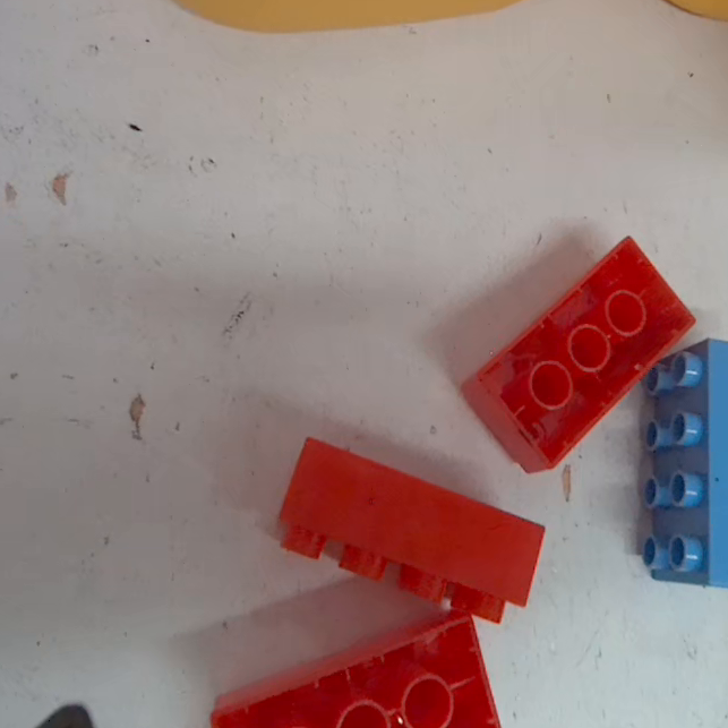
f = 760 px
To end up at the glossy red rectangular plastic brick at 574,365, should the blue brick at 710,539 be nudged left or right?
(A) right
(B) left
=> (B)
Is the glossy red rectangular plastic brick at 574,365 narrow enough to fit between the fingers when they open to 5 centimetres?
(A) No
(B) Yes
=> (B)
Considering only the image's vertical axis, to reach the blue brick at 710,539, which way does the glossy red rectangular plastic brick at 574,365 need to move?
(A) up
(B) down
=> (B)
